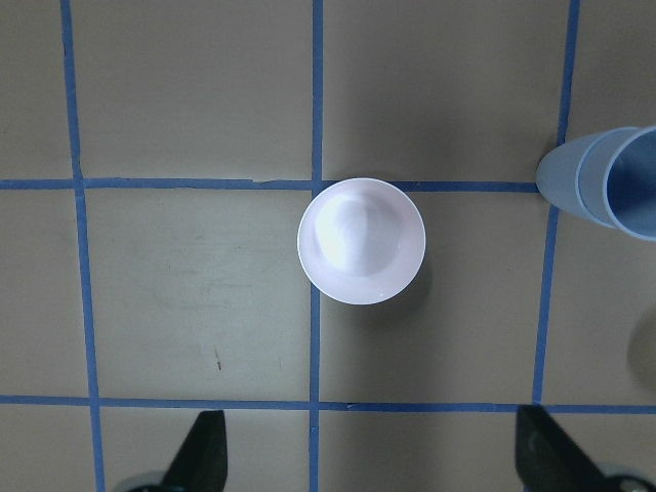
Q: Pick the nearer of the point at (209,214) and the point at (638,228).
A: the point at (638,228)
